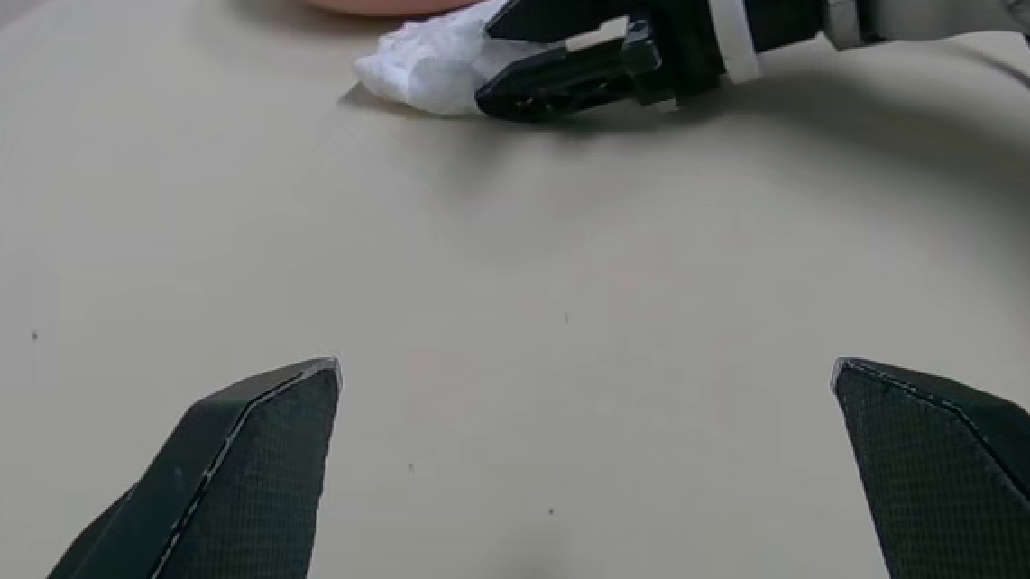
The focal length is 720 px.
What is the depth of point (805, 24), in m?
0.258
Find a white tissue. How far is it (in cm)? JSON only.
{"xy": [432, 65], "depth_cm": 31.0}
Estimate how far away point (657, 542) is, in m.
0.176
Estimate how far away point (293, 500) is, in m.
0.084
